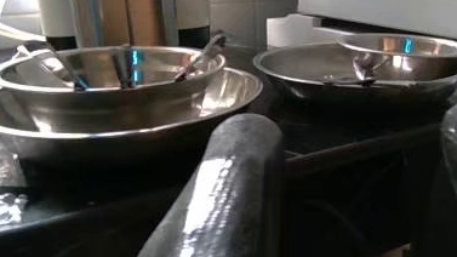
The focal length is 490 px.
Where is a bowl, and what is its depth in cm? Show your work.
Position in the image: (104, 107)
Edges: (14, 96), (211, 81)
Size in pixels = √((211 - 14)² + (96 - 81)²) = 198 px
Real size ≈ 11.4 cm
Distance from the camera = focal length · real size / size in pixels = 490 · 11.4 / 198 = 28.2 cm
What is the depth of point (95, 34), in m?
0.503
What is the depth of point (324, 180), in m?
0.326
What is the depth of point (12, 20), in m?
0.647
